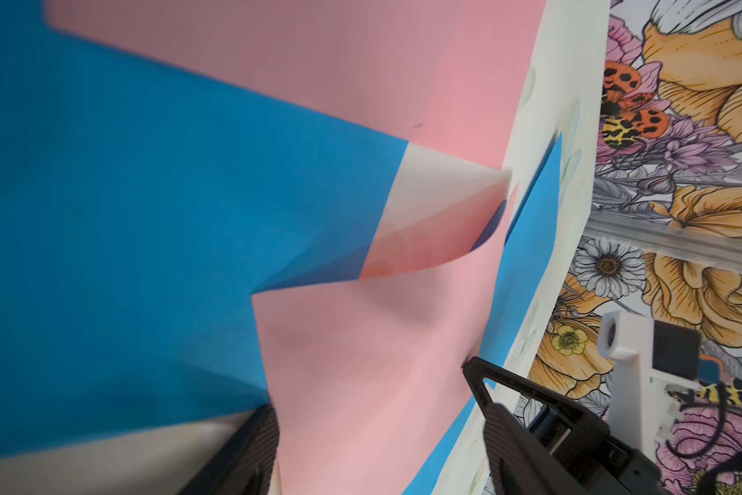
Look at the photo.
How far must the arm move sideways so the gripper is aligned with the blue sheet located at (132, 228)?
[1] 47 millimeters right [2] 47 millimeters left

[2]

